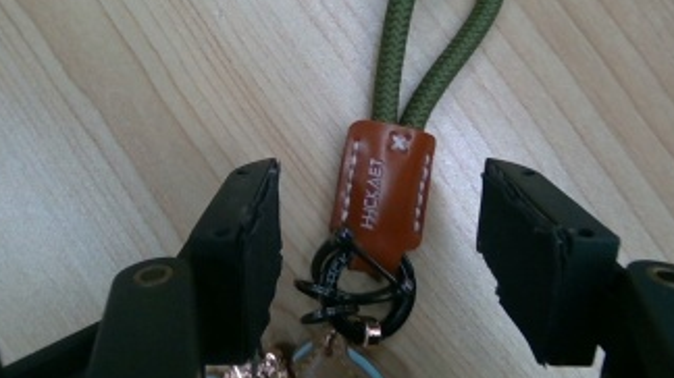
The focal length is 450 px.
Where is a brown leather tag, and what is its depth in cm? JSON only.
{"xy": [387, 150], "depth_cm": 11.8}
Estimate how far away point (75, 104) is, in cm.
13.0
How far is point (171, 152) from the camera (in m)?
0.13
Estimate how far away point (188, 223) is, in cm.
12.9
